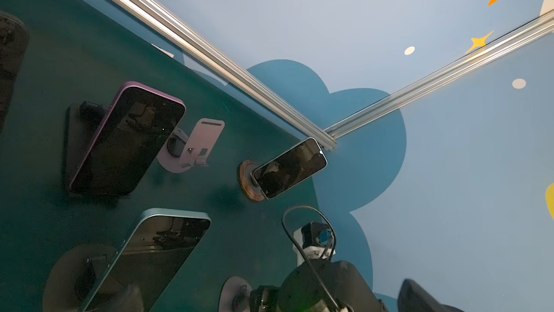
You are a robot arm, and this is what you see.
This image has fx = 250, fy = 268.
In standard image coordinates, is the x value of the dark round phone stand @ column 69, row 287 less than half the image width?
(a) yes (b) no
(a)
Should the camera swing left or right to carry the purple-edged phone @ column 128, row 137 away from the centre of the view?
(a) right (b) left
(a)
If I poke the purple-edged phone @ column 128, row 137 on its left side, will it slide toward the centre of the photo?
(a) yes (b) no
(a)
